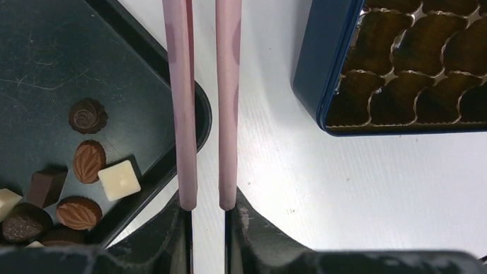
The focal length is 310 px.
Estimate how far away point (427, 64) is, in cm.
26.2
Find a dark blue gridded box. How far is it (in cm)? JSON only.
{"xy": [403, 66], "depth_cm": 26.2}
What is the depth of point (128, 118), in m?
0.257
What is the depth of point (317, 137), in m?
0.291
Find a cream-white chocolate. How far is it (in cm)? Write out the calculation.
Location: (117, 178)
Endpoints: (103, 187), (135, 174)
Size in the image = √((135 - 103)² + (187 - 174)²) = 35 px
Real size ≈ 2.7 cm
Depth = focal length × real size / size in the image = 310 × 2.7 / 35 = 23.9 cm
